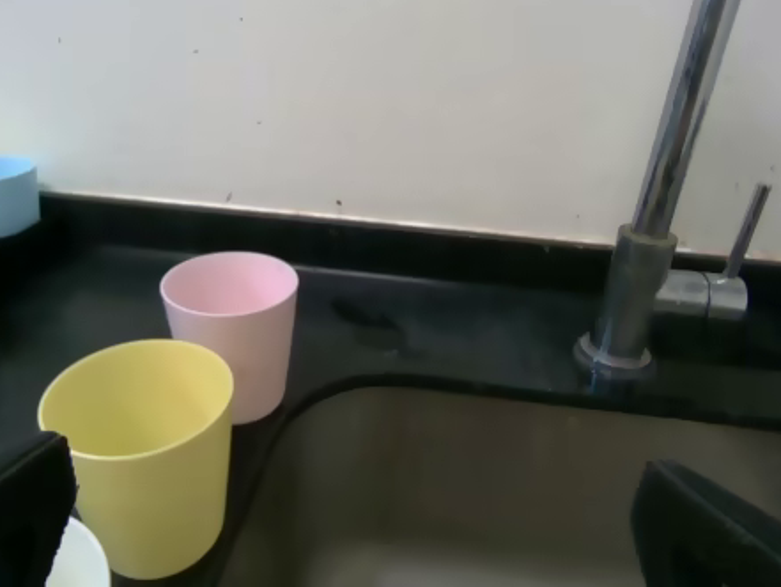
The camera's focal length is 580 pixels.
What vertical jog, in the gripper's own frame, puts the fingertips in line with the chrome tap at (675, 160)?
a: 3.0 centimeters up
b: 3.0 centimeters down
b
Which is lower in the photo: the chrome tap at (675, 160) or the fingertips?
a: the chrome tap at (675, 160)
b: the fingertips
b
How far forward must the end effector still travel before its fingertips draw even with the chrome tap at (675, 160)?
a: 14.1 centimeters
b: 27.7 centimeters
b
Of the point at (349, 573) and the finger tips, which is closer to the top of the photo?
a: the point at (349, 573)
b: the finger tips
b
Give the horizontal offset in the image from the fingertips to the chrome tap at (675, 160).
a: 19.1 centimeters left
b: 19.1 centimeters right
b
